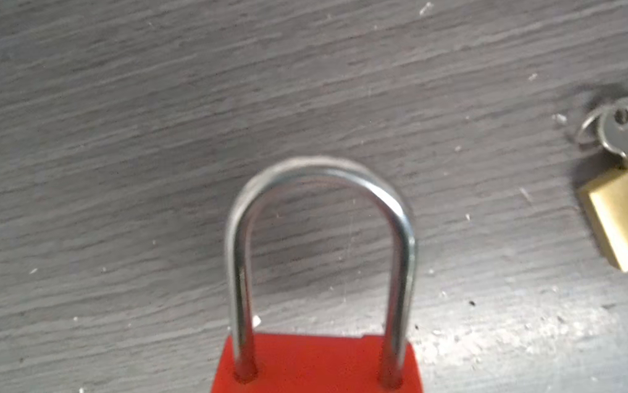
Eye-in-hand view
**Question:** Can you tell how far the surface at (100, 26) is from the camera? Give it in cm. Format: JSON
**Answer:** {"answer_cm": 13.6}

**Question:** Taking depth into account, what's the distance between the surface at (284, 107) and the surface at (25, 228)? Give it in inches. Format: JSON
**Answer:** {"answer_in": 4.1}

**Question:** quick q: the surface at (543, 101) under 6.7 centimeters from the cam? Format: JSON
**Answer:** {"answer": false}

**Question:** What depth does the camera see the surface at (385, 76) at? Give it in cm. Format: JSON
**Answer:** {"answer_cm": 13.3}

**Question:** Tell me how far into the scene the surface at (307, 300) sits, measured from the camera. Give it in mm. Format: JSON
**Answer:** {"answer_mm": 146}

